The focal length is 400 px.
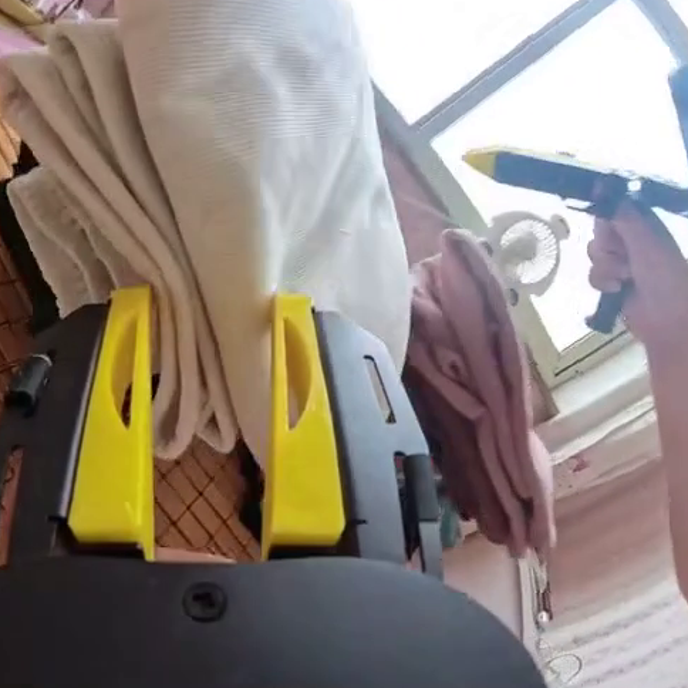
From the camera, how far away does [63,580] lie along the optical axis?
43 millimetres

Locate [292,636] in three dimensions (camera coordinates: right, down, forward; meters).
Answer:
(-0.004, 0.040, 0.048)

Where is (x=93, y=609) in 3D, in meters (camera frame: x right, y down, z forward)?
(-0.031, 0.038, 0.042)

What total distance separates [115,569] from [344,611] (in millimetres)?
33

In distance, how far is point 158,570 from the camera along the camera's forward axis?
0.162 feet

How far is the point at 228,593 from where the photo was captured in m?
0.050

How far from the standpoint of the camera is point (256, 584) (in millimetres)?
52

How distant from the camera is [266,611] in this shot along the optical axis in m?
0.050

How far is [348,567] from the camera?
0.192 feet

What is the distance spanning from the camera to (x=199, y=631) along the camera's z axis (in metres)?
0.045

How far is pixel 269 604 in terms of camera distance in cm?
5.1

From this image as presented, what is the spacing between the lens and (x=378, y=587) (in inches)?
2.24

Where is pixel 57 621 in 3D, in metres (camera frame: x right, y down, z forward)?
(-0.035, 0.040, 0.038)
